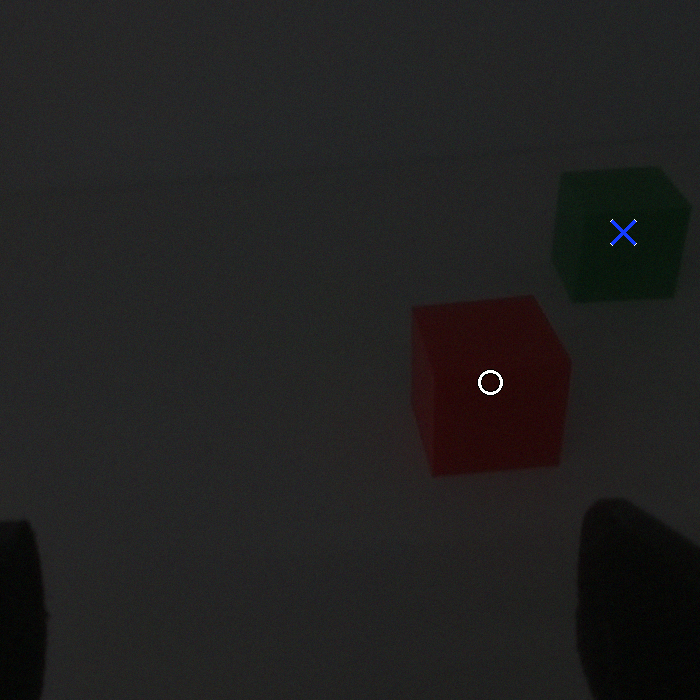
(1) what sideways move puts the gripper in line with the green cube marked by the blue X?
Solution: 15.8 cm right
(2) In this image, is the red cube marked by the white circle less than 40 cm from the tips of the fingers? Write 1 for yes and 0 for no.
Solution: 1
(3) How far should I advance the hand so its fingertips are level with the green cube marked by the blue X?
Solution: ~31.6 cm
